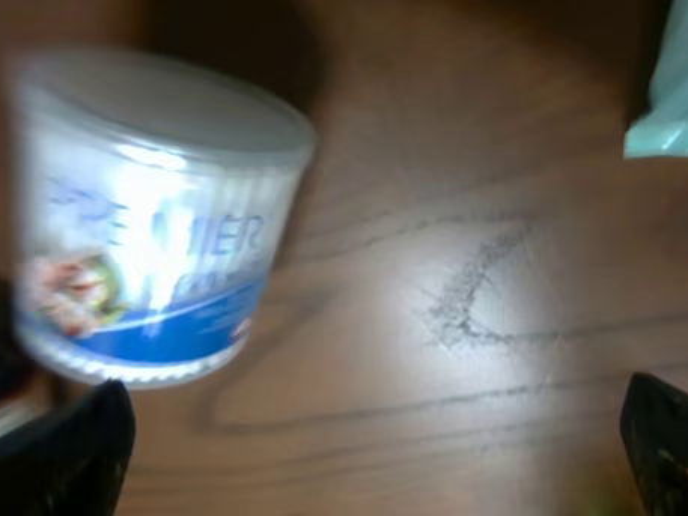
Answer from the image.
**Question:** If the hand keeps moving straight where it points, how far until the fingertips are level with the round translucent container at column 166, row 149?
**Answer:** About 0.048 m along the axis.

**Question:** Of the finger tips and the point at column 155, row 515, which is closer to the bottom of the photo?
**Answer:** The point at column 155, row 515 is closer to the bottom edge than the finger tips.

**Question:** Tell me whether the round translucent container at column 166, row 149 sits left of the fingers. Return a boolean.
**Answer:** True

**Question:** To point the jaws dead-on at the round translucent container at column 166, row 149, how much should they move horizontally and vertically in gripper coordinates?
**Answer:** It's 0.050 m left and 0.042 m up.

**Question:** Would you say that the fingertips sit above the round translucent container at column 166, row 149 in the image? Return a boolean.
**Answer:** False.

